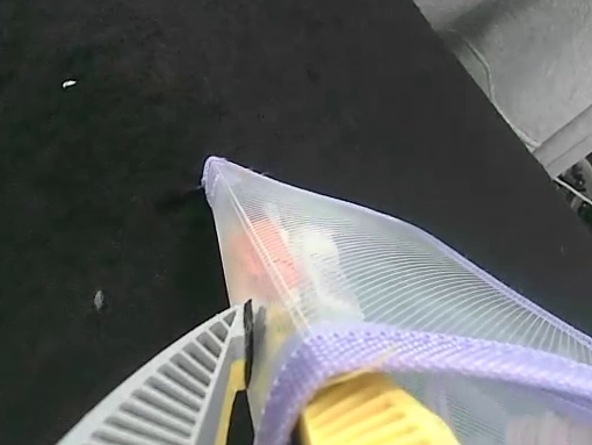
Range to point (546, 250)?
roughly 0.415m

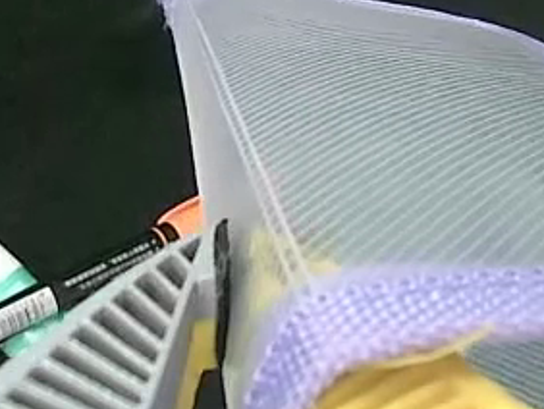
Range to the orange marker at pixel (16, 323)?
roughly 0.248m

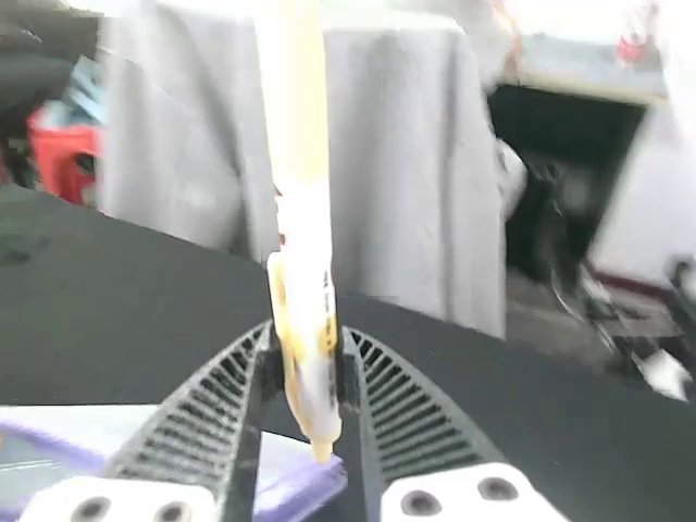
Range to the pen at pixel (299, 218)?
roughly 0.110m

